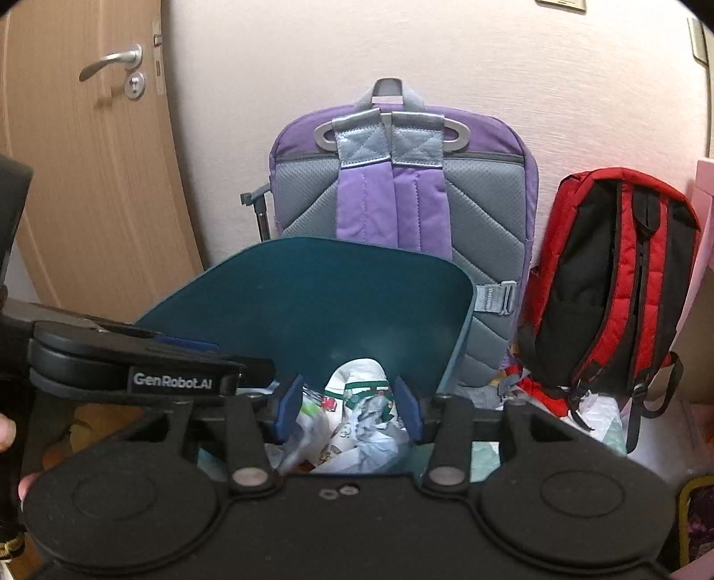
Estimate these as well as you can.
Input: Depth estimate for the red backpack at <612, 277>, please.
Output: About 350 millimeters.
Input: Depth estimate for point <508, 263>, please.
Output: About 328 millimeters.
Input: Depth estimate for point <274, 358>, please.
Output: About 364 millimeters.
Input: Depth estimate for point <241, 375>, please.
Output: About 144 millimeters.
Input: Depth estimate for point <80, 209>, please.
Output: About 578 millimeters.
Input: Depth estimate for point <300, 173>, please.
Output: About 335 millimeters.
